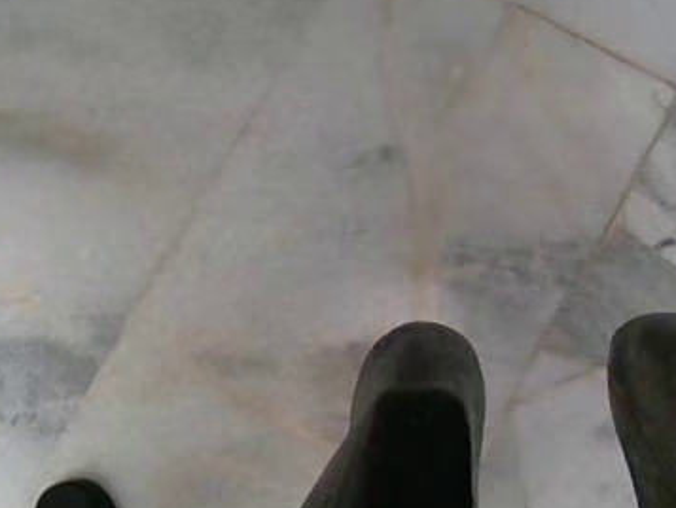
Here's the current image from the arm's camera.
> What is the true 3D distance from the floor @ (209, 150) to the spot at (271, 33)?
around 0.116 meters
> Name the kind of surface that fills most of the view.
A marble-like tiled floor
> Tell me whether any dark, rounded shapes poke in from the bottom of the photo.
Yes, dark rounded shapes come in from the bottom edge.
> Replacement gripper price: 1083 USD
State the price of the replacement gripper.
The replacement gripper costs 1083 USD.
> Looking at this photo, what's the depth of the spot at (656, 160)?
around 0.637 meters
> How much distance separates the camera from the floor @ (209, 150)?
around 0.685 meters
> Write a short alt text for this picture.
Dark, rounded gripper tips hover over a pale, veined stone-like surface with thin seams.
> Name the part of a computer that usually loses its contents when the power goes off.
RAM
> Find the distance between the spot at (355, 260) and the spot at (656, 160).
around 0.274 meters
